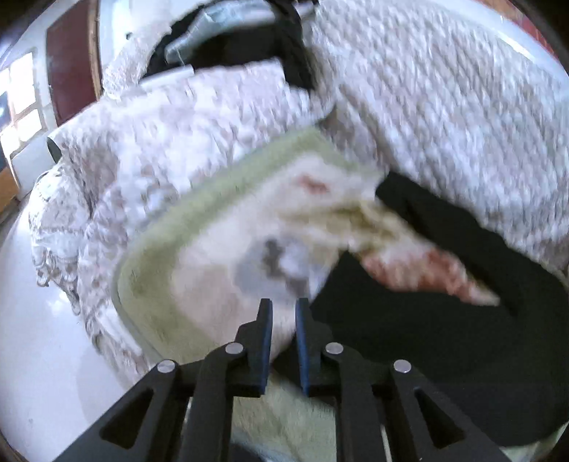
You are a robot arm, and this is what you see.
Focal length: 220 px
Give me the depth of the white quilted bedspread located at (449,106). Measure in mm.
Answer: 318
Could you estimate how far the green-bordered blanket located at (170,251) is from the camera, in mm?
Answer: 202
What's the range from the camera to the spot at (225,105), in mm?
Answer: 272
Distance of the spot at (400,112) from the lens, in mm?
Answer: 371
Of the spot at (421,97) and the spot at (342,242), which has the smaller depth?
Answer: spot at (342,242)
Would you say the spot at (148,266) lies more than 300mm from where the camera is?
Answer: nope
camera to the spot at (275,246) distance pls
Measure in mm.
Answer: 245
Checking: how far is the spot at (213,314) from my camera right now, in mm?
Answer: 187
